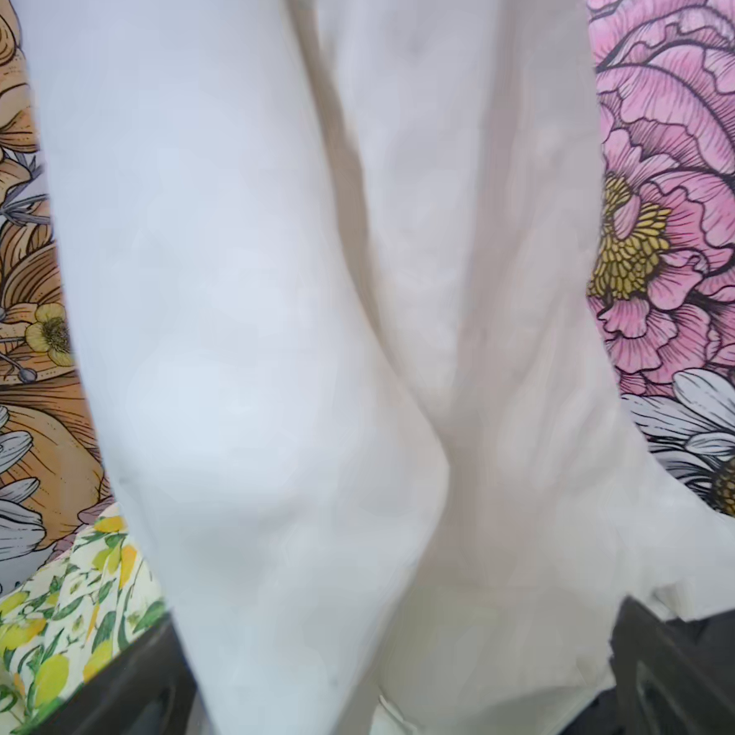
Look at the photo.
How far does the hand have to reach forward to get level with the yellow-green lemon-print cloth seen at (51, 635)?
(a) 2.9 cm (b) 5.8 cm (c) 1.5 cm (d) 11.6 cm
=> d
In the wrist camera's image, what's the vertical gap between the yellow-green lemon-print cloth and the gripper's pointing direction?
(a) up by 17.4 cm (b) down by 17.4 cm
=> b
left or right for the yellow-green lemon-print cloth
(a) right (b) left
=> b
